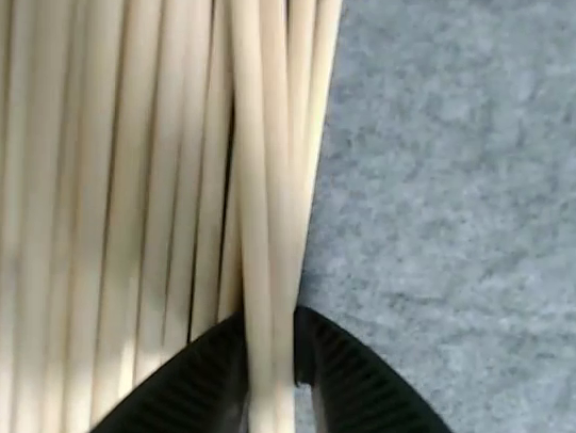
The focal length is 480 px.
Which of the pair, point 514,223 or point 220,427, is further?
point 514,223

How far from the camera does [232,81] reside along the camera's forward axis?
0.11 meters

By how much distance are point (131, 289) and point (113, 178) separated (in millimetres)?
26

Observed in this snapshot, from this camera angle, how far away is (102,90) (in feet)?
0.34

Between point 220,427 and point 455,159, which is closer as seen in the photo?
point 220,427

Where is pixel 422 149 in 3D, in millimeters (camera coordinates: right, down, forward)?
(32, -16, 114)

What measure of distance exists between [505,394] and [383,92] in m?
0.09

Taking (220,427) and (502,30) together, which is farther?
(502,30)

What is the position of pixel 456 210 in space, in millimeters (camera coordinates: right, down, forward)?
(42, -1, 117)

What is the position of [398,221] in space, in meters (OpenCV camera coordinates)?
(0.027, 0.001, 0.117)

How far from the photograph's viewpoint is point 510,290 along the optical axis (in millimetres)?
123

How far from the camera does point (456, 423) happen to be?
128mm

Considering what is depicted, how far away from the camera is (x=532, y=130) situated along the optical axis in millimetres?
116

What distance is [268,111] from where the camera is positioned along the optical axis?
0.343 feet

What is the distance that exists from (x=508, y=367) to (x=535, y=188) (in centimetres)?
4.8

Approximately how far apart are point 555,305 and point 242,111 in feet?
0.31

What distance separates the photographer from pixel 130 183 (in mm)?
108

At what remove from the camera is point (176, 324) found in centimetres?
11.4

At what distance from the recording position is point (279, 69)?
0.10m
